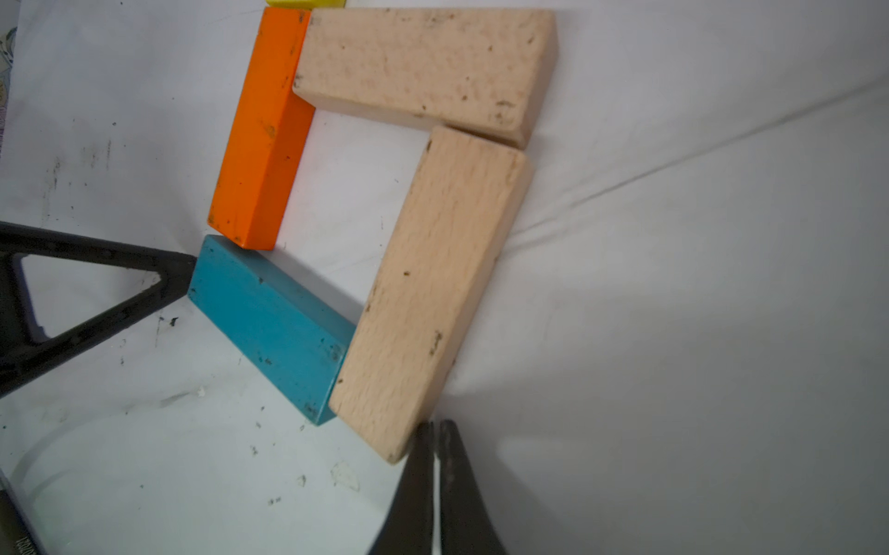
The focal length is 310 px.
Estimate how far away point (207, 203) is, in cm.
15.6
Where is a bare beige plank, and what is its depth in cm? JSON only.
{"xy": [473, 174], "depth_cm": 8.3}
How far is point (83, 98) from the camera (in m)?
0.237
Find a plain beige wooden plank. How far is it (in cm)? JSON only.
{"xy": [421, 68], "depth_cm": 9.3}
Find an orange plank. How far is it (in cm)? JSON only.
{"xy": [273, 116], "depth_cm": 11.9}
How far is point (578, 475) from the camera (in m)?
0.083
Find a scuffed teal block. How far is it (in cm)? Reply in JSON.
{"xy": [288, 332], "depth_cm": 11.0}
